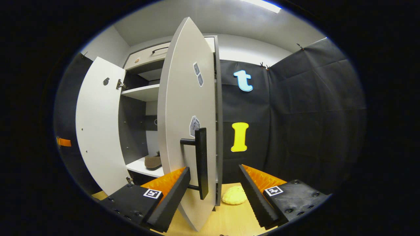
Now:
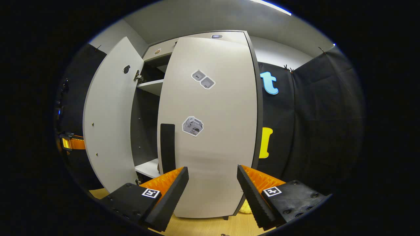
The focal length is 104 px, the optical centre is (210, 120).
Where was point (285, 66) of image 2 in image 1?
[261, 63]
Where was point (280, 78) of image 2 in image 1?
[255, 76]
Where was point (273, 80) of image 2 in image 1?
[248, 77]
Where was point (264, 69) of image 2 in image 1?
[240, 68]
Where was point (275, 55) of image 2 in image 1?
[252, 53]
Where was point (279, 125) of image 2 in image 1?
[254, 119]
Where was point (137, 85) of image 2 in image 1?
[121, 92]
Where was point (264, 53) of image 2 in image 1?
[243, 52]
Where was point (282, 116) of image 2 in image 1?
[257, 111]
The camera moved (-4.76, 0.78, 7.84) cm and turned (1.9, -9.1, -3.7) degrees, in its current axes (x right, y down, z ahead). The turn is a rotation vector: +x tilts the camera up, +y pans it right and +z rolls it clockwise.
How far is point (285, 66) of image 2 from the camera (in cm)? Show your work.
In image 1: (261, 63)
Lens distortion: too large to triangulate
Depth: about 82.8 cm
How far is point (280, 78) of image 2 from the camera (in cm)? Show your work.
In image 1: (255, 76)
Lens distortion: too large to triangulate
Depth: about 82.6 cm
